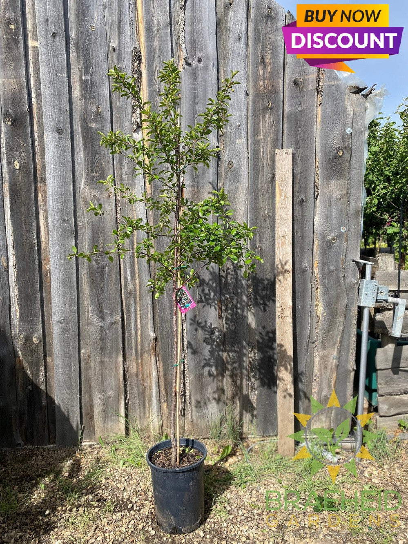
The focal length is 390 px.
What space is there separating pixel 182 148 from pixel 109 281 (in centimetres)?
104

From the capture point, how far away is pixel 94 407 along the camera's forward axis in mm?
2830

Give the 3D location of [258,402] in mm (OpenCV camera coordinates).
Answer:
(405, 965, 2852)

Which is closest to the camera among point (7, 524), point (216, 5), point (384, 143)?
point (7, 524)

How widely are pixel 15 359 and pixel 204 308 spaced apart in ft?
4.61

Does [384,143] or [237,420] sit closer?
[237,420]

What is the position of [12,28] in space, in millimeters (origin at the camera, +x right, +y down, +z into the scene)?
(-1257, -1600, 2537)

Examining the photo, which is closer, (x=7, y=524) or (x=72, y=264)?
(x=7, y=524)

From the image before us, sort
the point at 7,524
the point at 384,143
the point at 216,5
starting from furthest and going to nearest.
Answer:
the point at 384,143 → the point at 216,5 → the point at 7,524

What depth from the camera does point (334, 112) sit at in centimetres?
265

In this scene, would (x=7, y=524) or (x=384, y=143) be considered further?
(x=384, y=143)

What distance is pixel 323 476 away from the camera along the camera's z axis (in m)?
2.48

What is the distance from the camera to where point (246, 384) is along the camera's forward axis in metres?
2.84

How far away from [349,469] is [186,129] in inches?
98.7

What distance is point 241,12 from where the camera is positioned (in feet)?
8.40

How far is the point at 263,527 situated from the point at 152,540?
23.6 inches

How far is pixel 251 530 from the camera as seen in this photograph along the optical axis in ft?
6.87

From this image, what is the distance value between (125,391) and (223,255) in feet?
4.86

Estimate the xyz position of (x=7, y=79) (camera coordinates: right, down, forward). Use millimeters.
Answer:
(-1312, -1289, 2576)

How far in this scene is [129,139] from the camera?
1953 millimetres

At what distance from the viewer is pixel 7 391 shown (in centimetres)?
279

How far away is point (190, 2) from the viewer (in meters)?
2.55

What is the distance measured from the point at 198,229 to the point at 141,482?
1.68 meters
